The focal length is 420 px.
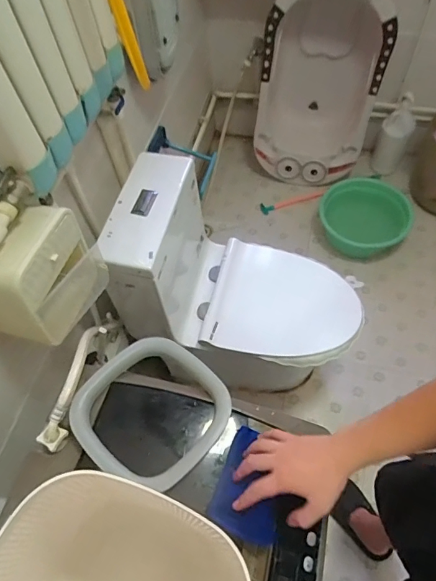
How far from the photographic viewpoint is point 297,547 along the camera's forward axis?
0.611 m

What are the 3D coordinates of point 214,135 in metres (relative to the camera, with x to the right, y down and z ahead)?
(-0.019, -0.850, 2.293)

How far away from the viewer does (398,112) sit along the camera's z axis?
1934 mm

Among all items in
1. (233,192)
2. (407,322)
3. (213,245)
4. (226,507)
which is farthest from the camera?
(233,192)

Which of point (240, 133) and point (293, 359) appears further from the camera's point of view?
point (240, 133)

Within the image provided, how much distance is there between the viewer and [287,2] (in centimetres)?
159.4

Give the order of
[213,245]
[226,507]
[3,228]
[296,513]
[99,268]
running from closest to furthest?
[296,513] → [226,507] → [3,228] → [99,268] → [213,245]

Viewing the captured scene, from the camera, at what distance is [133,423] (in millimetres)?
685

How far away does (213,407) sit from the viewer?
0.699 metres

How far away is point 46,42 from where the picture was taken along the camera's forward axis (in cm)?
68.3

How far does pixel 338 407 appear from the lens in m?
1.468

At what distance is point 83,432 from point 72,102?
590 mm

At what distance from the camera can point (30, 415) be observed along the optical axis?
38.06 inches

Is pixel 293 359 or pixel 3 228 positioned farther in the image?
pixel 293 359

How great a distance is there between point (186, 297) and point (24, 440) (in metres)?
0.586

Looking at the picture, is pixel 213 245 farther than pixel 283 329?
Yes

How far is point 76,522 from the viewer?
1.931ft

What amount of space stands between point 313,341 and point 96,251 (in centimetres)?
65.8

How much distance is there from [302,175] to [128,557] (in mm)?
1802

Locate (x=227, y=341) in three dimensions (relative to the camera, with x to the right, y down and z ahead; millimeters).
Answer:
(26, 146, 1210)

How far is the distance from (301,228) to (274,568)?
154.9cm

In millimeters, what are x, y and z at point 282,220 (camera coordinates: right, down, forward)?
(301, -327, 1964)

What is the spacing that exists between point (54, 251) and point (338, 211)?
131.6 cm
